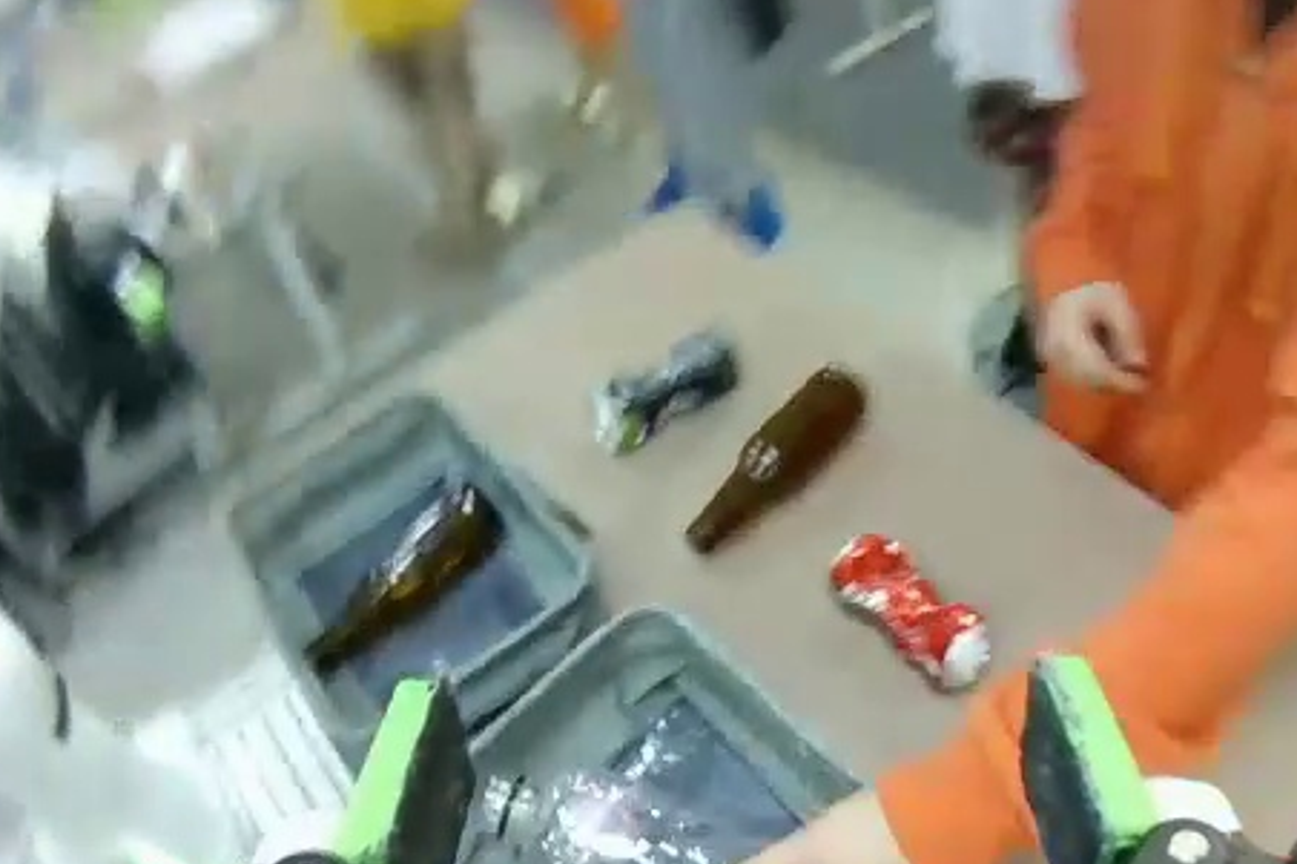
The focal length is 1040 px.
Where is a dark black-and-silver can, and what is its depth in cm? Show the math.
Pixel: (667, 388)
Edge pixels: (595, 432), (732, 348)
Size in the image = sqrt((732 - 595)^2 + (432 - 348)^2) = 161 px
Real size: about 13.8 cm
Depth = focal length * real size / size in the image = 1040 * 13.8 / 161 = 89.1 cm
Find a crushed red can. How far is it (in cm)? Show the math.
Pixel: (913, 609)
Edge pixels: (887, 638), (933, 587)
Size in the image = sqrt((933 - 887)^2 + (638 - 587)^2) = 69 px
Real size: about 4.7 cm
Depth = focal length * real size / size in the image = 1040 * 4.7 / 69 = 70.8 cm
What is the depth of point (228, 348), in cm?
251.9
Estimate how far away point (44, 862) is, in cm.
74.3
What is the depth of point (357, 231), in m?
2.755
